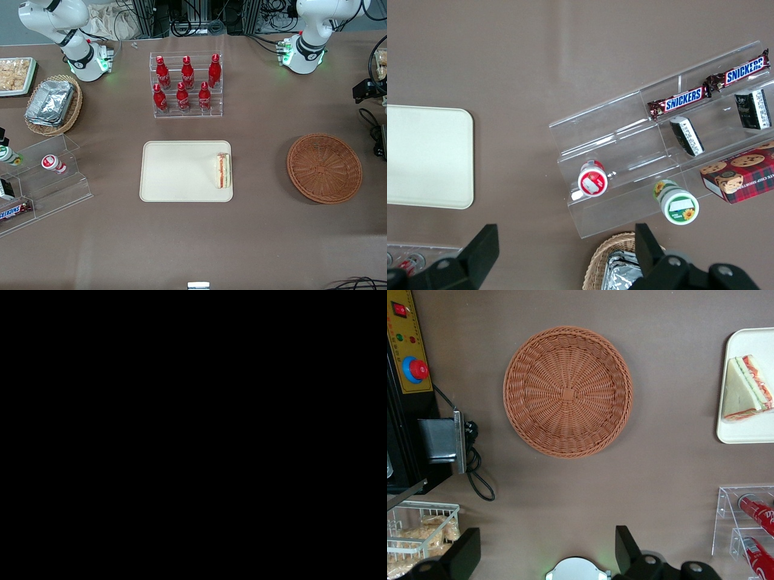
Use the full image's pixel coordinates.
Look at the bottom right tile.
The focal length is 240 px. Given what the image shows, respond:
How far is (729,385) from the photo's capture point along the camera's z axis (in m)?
0.537

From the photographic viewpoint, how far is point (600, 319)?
53.1 cm

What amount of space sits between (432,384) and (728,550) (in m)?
0.923

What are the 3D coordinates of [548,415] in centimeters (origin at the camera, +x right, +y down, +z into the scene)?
(-8.3, -5.6, 58.1)

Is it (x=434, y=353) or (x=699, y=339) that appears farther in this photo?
(x=434, y=353)

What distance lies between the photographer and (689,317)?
52.1cm

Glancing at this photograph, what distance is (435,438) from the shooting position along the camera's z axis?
556 millimetres

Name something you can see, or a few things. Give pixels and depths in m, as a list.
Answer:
- tray (749, 432): 0.579 m
- sandwich (744, 389): 0.495 m
- basket (567, 390): 0.563 m

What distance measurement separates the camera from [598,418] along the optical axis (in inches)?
22.73

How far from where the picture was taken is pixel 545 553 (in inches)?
27.99

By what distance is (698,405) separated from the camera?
57.2cm

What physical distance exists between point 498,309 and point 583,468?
436mm

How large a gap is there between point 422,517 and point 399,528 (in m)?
0.119

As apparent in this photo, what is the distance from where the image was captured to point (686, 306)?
515 mm

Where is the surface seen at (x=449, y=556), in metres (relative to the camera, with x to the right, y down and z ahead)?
(-0.060, 0.054, 0.106)

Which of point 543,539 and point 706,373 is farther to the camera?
point 543,539

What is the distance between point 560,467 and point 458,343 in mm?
397
